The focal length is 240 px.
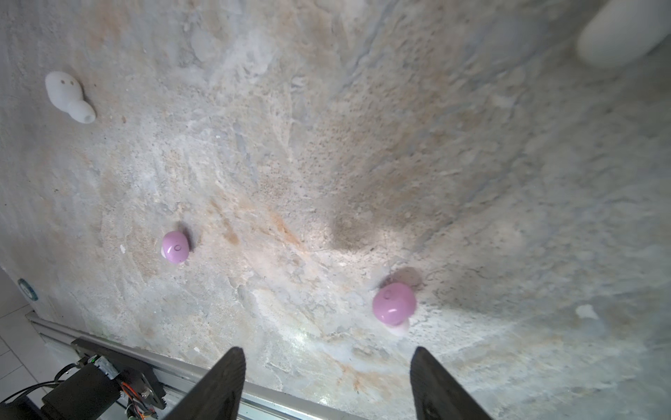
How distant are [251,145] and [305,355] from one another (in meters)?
0.134

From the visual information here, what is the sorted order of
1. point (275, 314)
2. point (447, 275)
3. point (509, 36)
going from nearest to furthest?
point (509, 36), point (447, 275), point (275, 314)

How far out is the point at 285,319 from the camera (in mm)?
159

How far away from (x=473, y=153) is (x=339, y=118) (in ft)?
0.168

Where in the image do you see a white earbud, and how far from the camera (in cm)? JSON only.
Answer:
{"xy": [69, 97], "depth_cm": 14.3}

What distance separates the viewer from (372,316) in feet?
0.423

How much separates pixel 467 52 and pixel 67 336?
24.70 inches

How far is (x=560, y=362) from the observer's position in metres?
0.099

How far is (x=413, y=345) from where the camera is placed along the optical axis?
0.412ft

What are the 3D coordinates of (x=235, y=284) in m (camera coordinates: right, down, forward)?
(-0.063, 0.040, 0.166)

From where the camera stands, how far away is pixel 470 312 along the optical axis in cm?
10.6

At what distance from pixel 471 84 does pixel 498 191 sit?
3.6cm

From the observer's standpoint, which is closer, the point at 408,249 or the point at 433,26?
the point at 433,26

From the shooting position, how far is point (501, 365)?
0.360ft

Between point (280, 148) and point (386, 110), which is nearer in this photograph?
point (386, 110)

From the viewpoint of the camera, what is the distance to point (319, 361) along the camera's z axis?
16.2 cm

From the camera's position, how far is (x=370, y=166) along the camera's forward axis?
9.9cm

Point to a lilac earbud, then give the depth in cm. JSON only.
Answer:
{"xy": [394, 303], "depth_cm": 10.7}

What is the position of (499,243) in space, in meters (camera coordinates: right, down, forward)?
(0.068, 0.007, 0.091)
